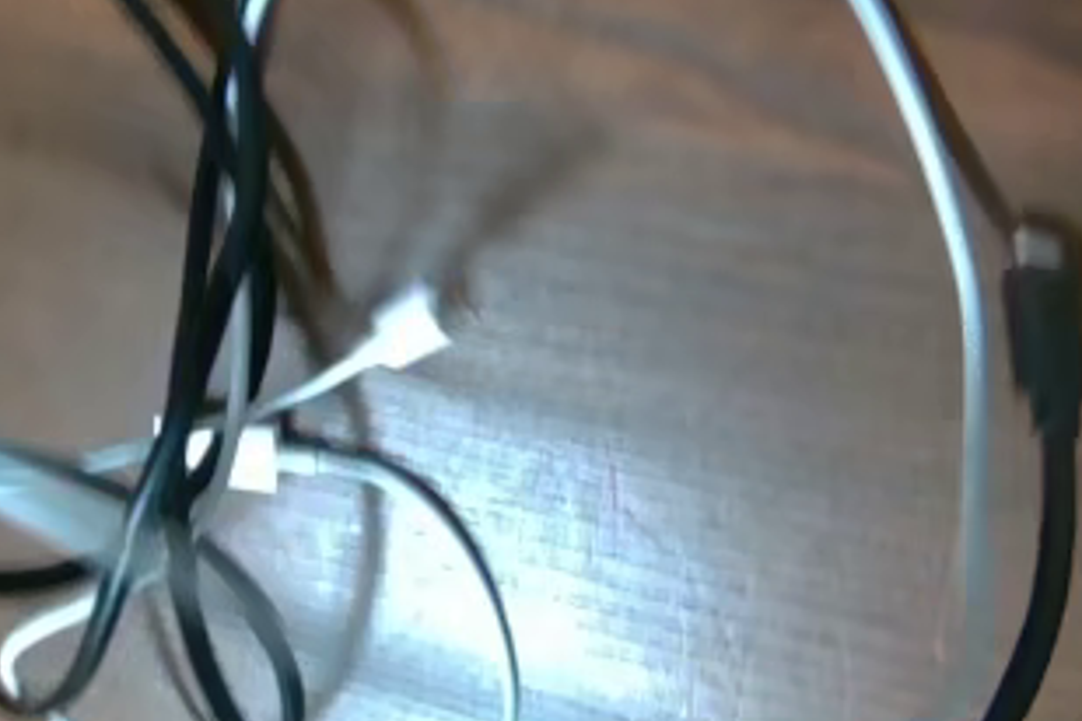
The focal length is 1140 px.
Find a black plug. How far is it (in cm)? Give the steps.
Position in the image: (1048, 320)
Opposite edges: (1039, 214), (1054, 434)
Size in the image = √((1054 − 1039)² + (434 − 214)²) = 221 px
Actual size ≈ 3.6 cm
Distance from the camera = focal length × actual size ÷ size in the image = 1140 × 3.6 ÷ 221 = 18.6 cm
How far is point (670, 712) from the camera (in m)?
0.230
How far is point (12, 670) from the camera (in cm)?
28.3
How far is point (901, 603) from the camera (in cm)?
20.6
